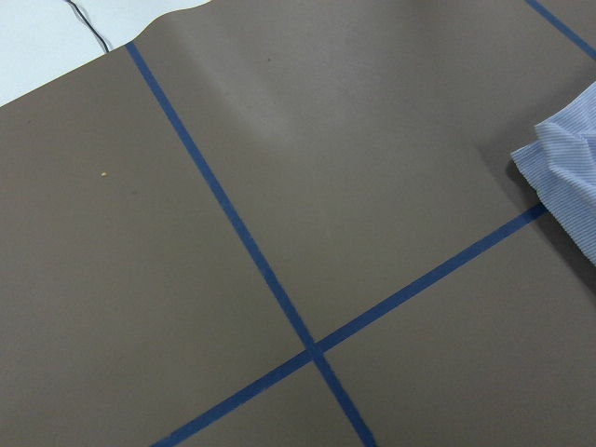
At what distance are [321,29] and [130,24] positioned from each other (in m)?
0.335

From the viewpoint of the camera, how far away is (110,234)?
407mm

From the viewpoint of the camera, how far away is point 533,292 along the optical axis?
35.7cm

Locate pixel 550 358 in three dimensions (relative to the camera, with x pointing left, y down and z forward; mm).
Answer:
(-197, 103, 337)

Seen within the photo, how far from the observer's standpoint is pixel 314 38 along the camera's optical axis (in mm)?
471

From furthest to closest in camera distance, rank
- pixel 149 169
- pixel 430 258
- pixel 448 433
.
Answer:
pixel 149 169
pixel 430 258
pixel 448 433

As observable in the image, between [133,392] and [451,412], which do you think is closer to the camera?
[451,412]

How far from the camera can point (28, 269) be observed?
15.77 inches

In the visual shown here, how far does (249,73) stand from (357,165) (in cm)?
15.9

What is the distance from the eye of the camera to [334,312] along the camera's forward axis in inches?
14.33

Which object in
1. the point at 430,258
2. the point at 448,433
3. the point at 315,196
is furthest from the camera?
the point at 315,196

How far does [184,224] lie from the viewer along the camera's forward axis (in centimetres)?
40.4

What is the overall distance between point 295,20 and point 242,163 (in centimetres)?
18.5

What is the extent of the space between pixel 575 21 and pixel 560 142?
0.574 ft

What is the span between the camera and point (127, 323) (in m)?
0.374

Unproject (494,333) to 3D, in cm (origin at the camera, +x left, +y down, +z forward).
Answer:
(-15.8, 8.7, 34.7)

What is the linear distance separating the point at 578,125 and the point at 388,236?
20.2cm

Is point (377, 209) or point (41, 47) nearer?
point (377, 209)

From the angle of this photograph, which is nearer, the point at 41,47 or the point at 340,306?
the point at 340,306

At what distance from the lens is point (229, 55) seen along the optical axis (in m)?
0.472

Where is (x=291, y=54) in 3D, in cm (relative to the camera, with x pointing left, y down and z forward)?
(0.7, -18.5, 46.6)

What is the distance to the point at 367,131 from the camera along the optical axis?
0.423 metres

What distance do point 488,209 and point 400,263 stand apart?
94 millimetres
